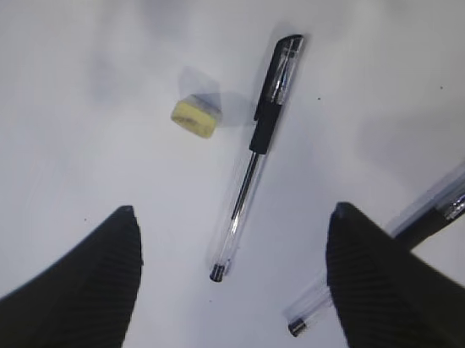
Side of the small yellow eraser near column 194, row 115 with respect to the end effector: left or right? Confirmed: left.
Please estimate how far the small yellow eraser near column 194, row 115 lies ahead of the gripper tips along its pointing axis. That'd be 92 mm.
